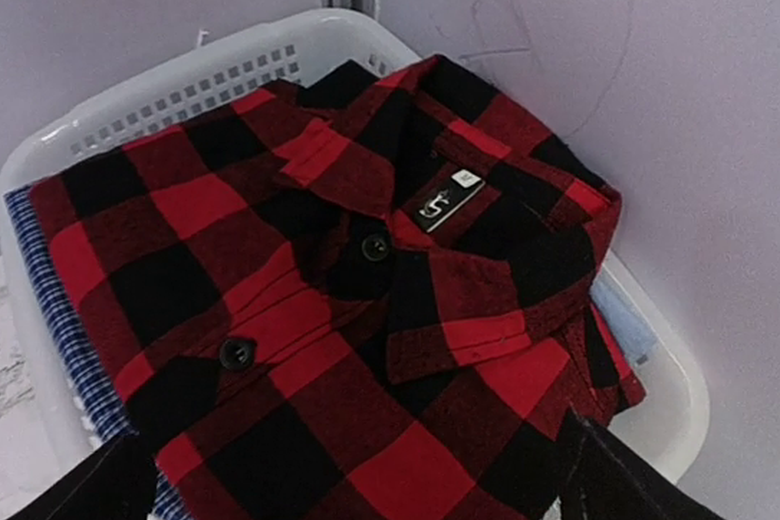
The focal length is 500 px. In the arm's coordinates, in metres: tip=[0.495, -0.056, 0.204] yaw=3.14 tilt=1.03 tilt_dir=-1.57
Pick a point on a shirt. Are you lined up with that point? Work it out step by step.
Shirt: pixel (349, 356)
Going straight down, the gripper lands at: (345, 479)
Error right in the image: about 0.002 m
Error up in the image: about 0.048 m
Image right, in the arm's axes = (cos(yaw), sin(yaw)) = (cos(3.14), sin(3.14)) = (-1.000, 0.002)
Image up, in the arm's axes = (-sin(yaw), cos(yaw)) = (-0.002, -1.000)
Move = error right * image right + error up * image up = 0.002 * (-1.000, 0.002) + 0.048 * (-0.002, -1.000) = (-0.002, -0.048) m
Target = tip + move = (0.495, -0.056) + (-0.002, -0.048) = (0.493, -0.104) m
Length of the move = sqrt((-0.002)^2 + (-0.048)^2) = 0.048 m
Lined up (within 0.02 m)? 0.048 >= 0.02, so no
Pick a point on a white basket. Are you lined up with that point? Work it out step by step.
White basket: pixel (299, 48)
Going straight down, the gripper lands at: (345, 479)
Error right in the image: about -0.026 m
Error up in the image: about 0.262 m
Image right, in the arm's axes = (cos(yaw), sin(yaw)) = (cos(3.14), sin(3.14)) = (-1.000, 0.002)
Image up, in the arm's axes = (-sin(yaw), cos(yaw)) = (-0.002, -1.000)
Move = error right * image right + error up * image up = -0.026 * (-1.000, 0.002) + 0.262 * (-0.002, -1.000) = (0.025, -0.262) m
Target = tip + move = (0.495, -0.056) + (0.025, -0.262) = (0.520, -0.318) m
Length of the move = sqrt(0.025^2 + (-0.262)^2) = 0.263 m
Lined up (within 0.02 m)? 0.263 >= 0.02, so no
